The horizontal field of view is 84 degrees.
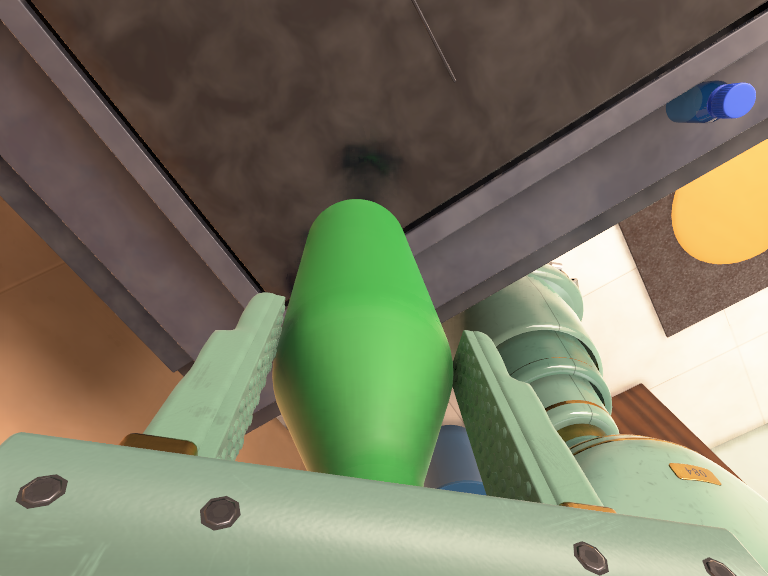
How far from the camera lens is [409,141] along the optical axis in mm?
401

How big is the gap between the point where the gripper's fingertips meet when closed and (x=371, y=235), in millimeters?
61

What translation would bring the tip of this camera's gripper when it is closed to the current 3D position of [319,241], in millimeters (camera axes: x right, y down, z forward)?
(-26, -40, 53)

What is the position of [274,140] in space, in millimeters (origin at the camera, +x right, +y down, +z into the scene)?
(-103, -138, 397)

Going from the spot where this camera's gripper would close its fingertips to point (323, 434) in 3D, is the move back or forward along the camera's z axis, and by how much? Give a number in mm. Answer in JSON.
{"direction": "back", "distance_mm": 43}

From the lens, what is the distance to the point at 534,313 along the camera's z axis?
0.922 meters

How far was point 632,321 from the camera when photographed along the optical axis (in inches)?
58.91

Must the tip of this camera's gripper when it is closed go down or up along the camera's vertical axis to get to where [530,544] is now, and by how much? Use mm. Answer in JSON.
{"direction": "down", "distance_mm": 18}

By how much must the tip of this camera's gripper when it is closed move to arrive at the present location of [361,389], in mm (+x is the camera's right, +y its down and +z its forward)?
(-1, 9, -39)

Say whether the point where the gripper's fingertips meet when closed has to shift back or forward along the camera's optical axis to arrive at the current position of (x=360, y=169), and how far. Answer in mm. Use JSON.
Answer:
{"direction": "forward", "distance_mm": 258}

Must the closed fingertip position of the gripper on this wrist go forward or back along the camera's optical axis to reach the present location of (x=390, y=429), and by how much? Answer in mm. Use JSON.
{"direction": "back", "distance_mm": 46}

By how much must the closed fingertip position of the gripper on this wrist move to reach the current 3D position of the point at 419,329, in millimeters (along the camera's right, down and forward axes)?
(16, -5, -18)

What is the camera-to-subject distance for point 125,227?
1.476ft

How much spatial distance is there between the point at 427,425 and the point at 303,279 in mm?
83

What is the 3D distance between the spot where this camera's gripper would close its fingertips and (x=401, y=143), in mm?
295

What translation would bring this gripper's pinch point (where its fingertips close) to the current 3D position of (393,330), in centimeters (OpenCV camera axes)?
(0.8, -0.5, -2.4)

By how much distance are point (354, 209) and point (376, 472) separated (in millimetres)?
167

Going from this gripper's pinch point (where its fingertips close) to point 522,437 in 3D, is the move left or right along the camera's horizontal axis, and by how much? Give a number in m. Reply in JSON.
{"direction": "right", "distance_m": 0.038}

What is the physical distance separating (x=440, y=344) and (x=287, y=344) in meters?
0.049

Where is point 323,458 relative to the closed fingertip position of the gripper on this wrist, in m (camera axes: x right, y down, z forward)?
(-0.010, 0.025, -0.047)
